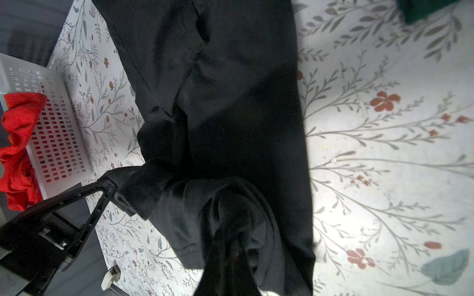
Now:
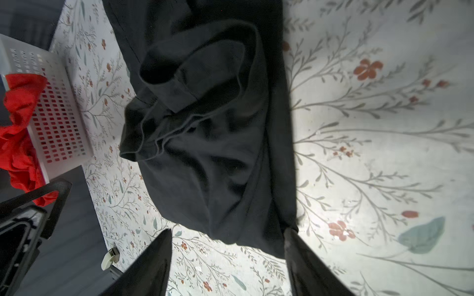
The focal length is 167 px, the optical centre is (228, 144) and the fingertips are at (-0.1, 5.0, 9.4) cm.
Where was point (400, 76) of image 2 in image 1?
[419, 110]
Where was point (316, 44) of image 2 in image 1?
[331, 75]
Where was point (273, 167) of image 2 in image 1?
[289, 195]
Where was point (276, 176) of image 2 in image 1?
[293, 204]
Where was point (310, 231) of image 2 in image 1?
[327, 258]
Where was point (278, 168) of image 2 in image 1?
[294, 197]
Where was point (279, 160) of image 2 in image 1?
[296, 188]
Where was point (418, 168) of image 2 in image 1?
[440, 200]
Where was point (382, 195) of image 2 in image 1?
[403, 225]
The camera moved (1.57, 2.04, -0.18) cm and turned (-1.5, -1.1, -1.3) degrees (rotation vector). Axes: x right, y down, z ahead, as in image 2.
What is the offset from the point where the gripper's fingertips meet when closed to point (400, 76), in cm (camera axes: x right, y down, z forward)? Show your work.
In image 1: (419, 110)
Lens distortion: small
Without the rotation = (419, 110) rotated by (1.5, 1.1, 1.3) degrees = (428, 109)
Disparity in y = 109 - 76 = 33 px
Pixels from centre = 109 - 144 = -35 px
Depth = (focal length * move down - pixels from centre * move ahead) / disparity = (167 * 2.04 - (-35) * (-0.18)) / 33 = (340.68 - 6.3) / 33 = 334.38 / 33 = 10.1 cm
Right of the camera ~ 10.5 cm
Down from the camera ~ -3.9 cm
From the fingertips = (right, down, depth) - fingertips = (10.5, -3.9, 10.1) - (-0.1, 5.0, 9.4) = (10.6, -8.9, 0.7) cm
Between the fingers? no
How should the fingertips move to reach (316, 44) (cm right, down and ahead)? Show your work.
In image 1: (331, 75)
Lens distortion: small
Without the rotation = (331, 75) rotated by (1.5, 1.1, 1.3) degrees = (338, 71)
Disparity in y = 71 - 44 = 27 px
Pixels from centre = 71 - 144 = -73 px
Depth = (focal length * move down - pixels from centre * move ahead) / disparity = (167 * 2.04 - (-73) * (-0.18)) / 27 = (340.68 - 13.14) / 27 = 327.54 / 27 = 12.1 cm
Right of the camera ~ 6.4 cm
Down from the camera ~ -6.8 cm
From the fingertips = (right, down, depth) - fingertips = (6.4, -6.8, 12.1) - (-0.1, 5.0, 9.4) = (6.5, -11.8, 2.7) cm
Between the fingers? no
